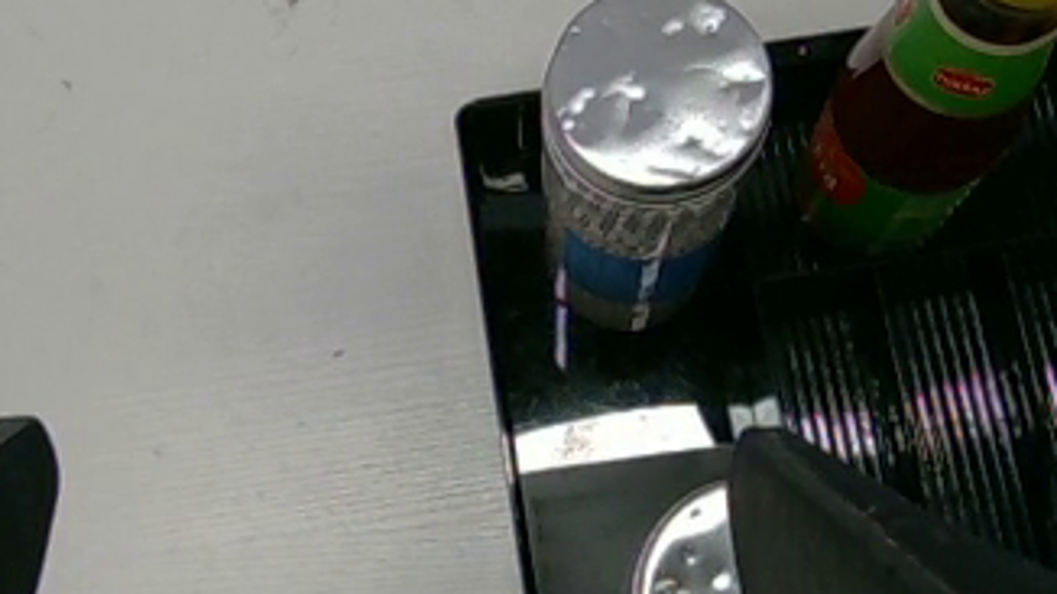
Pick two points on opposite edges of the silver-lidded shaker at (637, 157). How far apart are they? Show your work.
True size ≈ 5.3 cm
Opposite edges: (546, 157), (753, 157)
Apparent size = 753 - 546 = 207 px
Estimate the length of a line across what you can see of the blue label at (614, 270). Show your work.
True size ≈ 4.2 cm
Opposite edges: (566, 267), (699, 276)
Apparent size = √((699 - 566)² + (276 - 267)²) = 133 px
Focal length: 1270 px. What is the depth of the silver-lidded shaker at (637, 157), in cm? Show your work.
Depth = focal length × true size / apparent size = 1270 × 5.3 / 207 = 32.5 cm
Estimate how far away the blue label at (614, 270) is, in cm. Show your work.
Depth = focal length × true size / apparent size = 1270 × 4.2 / 133 = 40.1 cm
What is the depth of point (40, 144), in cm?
49.9
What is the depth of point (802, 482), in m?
0.124
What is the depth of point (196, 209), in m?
0.486
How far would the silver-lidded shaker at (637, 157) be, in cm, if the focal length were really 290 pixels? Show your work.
Depth = focal length × true size / apparent size = 290 × 5.3 / 207 = 7.4 cm
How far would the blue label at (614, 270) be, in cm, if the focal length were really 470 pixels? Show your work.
Depth = focal length × true size / apparent size = 470 × 4.2 / 133 = 14.8 cm
